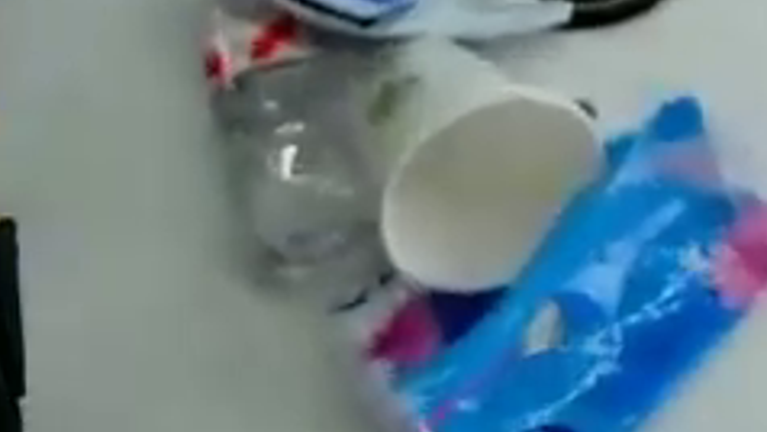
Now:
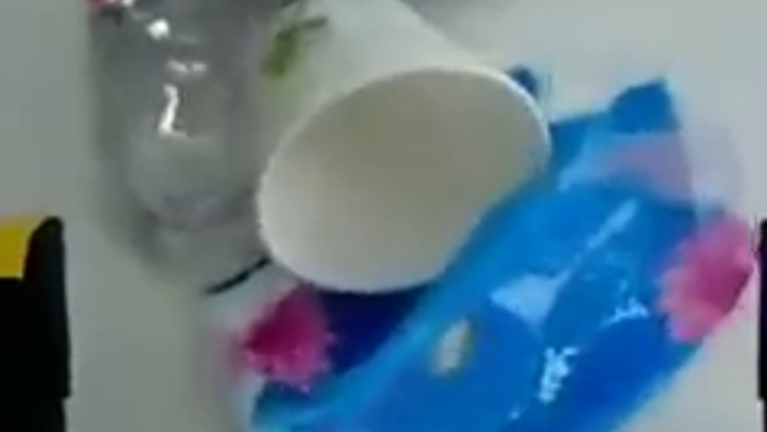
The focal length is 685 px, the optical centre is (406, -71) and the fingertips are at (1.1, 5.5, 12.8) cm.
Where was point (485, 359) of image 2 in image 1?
[568, 337]
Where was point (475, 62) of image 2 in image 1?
[539, 96]
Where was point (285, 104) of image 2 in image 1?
[392, 145]
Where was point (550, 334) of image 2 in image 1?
[621, 313]
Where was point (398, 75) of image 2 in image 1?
[478, 111]
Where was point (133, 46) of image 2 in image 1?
[251, 113]
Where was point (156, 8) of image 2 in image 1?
[269, 80]
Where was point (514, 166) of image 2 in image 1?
[576, 176]
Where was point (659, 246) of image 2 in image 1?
[703, 233]
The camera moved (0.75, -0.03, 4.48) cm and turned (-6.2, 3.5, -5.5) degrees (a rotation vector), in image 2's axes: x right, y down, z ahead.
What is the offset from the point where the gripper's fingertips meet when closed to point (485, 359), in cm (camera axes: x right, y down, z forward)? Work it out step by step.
Same point in image 1: (568, 337)
Lens distortion: large, but it mostly cancels out here
With the camera's turn undone = (568, 337) rotated by (6.2, -3.5, 5.5) degrees = (483, 249)
Disparity in y = 249 - 359 = -110 px
Pixels from centre = 249 - (-71) = 320 px
Depth = (focal length × move down - pixels from centre × move ahead) / disparity = (685 × (-0.03) - 320 × 4.48) / (-110) = (-20.55 - 1433.6) / (-110) = -1454.15 / (-110) = 13.2 cm
Right of the camera ≈ 1.8 cm
Down from the camera ≈ 9.7 cm
Offset = (right, down, depth) - fingertips = (1.8, 9.7, 13.2) - (1.1, 5.5, 12.8) = (0.7, 4.2, 0.4) cm
If I closed now, would that point be between the fingertips? no
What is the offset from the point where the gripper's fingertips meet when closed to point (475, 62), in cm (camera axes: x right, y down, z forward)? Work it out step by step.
Same point in image 1: (539, 96)
Lens distortion: too large to triangulate
Depth ≈ 15.0 cm
Right of the camera = (x - centre x) × depth / focal length = (475 - 406) × 15.0 / 685 = 1.5 cm
Down from the camera = (y - centre y) × depth / focal length = (62 - (-71)) × 15.0 / 685 = 2.9 cm
Offset = (right, down, depth) - fingertips = (1.5, 2.9, 15.0) - (1.1, 5.5, 12.8) = (0.4, -2.6, 2.2) cm
If I closed now, would that point be between the fingertips? no
